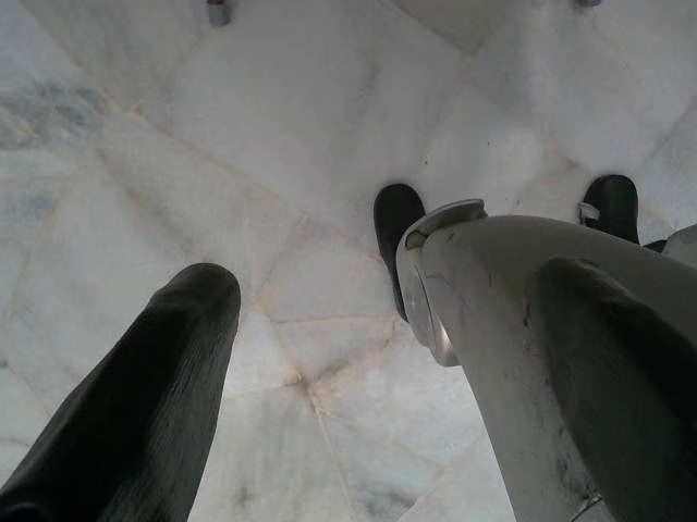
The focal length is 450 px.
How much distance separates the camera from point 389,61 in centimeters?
53.9 cm
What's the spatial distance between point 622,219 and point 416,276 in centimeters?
37.7 cm
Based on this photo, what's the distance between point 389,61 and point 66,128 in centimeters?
40.7 cm
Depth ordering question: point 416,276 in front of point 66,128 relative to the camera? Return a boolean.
true
